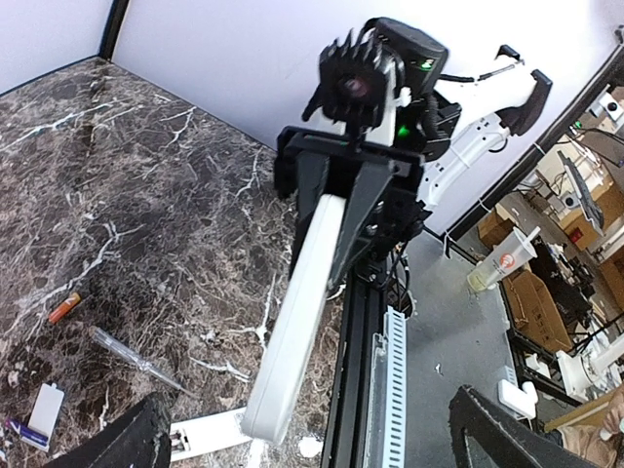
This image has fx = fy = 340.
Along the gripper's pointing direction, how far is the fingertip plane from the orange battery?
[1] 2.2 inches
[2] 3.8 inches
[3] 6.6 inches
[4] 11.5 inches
3
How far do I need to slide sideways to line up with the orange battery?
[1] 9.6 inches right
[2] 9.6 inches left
2
